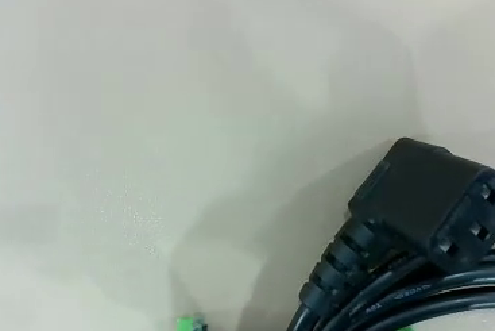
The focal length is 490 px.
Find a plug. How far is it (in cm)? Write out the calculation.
Position in the image: (443, 204)
Edges: (408, 250), (458, 157)
Size in the image = √((458 - 408)² + (250 - 157)²) = 106 px
Physical size ≈ 2.2 cm
Distance from the camera = focal length · physical size / size in the image = 490 · 2.2 / 106 = 10.2 cm
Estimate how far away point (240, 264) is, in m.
0.138
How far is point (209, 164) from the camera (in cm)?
12.9
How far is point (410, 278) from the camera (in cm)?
12.6
